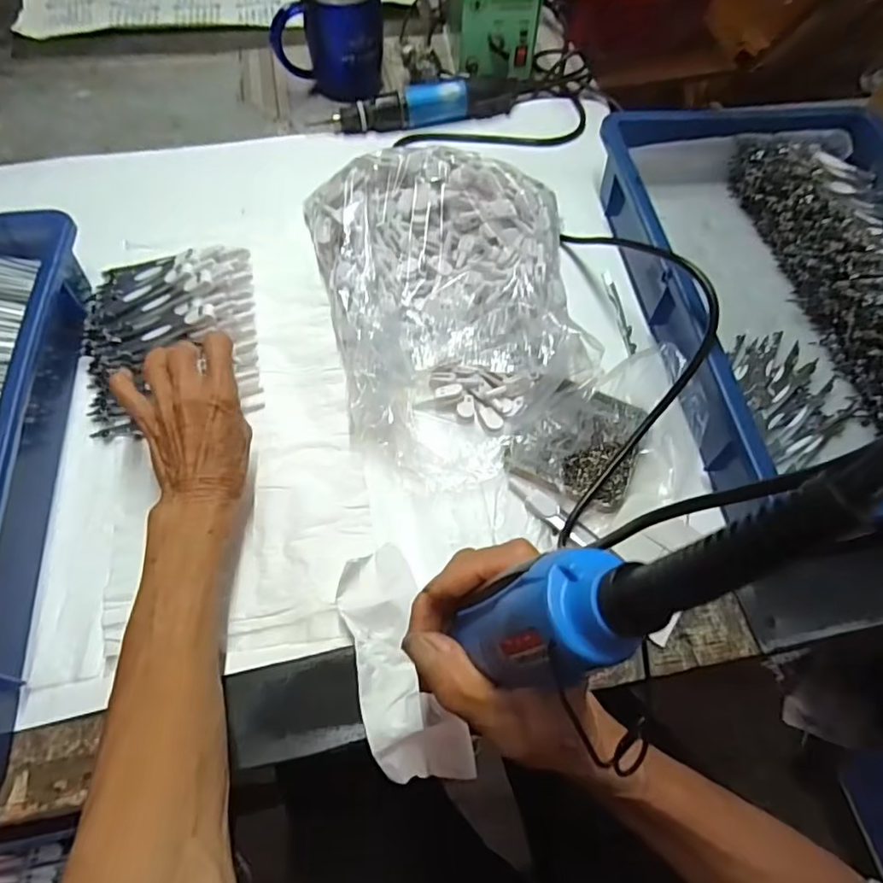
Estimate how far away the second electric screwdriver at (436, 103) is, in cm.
64.5
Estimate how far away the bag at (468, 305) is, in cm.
47.8
